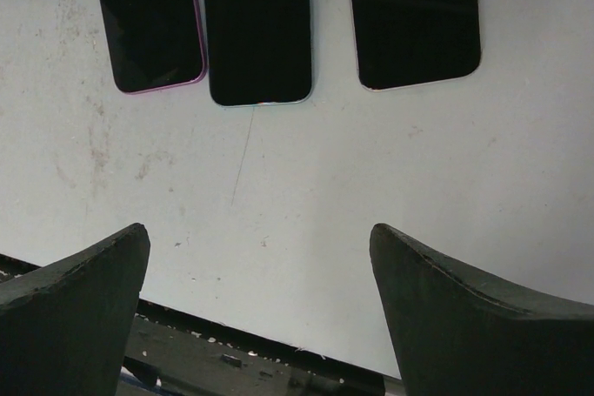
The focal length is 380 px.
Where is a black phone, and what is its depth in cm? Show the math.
Location: (417, 13)
Edges: (355, 34), (479, 26)
Span in pixels = √((479 − 355)² + (34 − 26)²) = 124 px
Physical span ≈ 7.0 cm
Depth = focal length × physical span ÷ span in pixels = 380 × 7.0 ÷ 124 = 21.5 cm
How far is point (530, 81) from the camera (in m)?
0.217
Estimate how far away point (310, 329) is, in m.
0.271
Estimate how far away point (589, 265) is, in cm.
22.5
